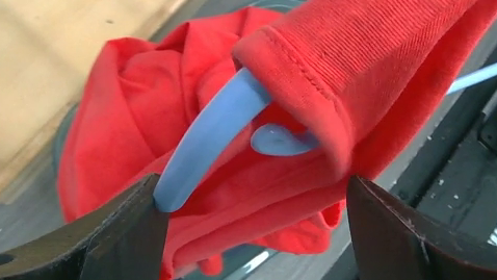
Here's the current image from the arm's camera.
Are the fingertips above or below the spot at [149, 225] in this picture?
above
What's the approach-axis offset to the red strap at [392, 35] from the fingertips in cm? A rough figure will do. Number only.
1
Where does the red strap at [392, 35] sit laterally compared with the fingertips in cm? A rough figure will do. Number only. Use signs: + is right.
+4
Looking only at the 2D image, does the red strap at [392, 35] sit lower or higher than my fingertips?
higher
